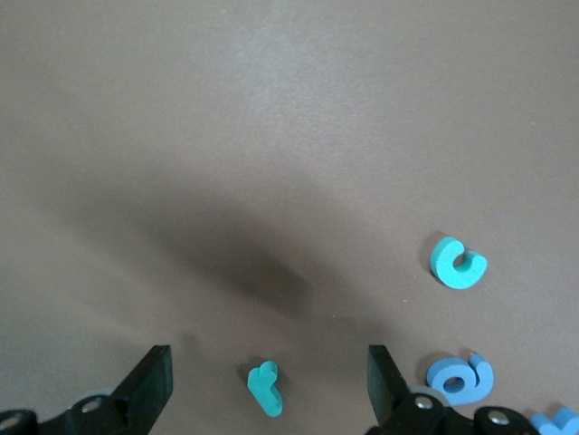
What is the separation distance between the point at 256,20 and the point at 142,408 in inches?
6.33

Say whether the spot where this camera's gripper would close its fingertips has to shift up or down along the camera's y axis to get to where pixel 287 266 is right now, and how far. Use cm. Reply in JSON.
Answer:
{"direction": "up", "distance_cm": 4.0}

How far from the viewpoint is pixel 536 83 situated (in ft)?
0.532

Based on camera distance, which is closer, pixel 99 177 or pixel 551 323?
pixel 99 177

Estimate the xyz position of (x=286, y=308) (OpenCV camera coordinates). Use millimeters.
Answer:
(-3, 44, 177)

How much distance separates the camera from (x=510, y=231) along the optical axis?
174 mm

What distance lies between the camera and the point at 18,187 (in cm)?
16.1

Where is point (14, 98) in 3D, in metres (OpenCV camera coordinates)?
(-0.123, -0.055, 0.154)

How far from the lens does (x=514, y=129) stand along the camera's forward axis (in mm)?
165

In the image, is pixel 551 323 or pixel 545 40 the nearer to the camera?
pixel 545 40

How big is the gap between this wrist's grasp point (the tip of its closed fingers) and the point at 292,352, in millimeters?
21

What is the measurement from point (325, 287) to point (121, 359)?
11.1cm

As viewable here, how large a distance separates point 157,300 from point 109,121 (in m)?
0.087

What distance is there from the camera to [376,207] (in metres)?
0.170

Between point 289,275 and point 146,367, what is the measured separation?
74 mm

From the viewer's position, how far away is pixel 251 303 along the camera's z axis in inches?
6.92

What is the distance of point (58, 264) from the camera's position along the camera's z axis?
16.8cm

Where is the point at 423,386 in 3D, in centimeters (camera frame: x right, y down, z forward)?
(7.1, 8.9, 18.8)

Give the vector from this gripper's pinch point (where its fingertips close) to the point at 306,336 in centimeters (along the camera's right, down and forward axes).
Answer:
(1.8, -0.3, 1.6)

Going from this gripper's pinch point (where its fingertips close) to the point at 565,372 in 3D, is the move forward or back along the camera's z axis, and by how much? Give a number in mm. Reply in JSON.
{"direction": "forward", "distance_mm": 26}

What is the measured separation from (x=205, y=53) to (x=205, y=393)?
0.168 meters

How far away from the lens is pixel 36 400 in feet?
0.593

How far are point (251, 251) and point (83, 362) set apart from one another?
10.4cm

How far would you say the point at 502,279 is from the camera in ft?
0.587

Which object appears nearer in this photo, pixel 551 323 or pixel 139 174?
pixel 139 174
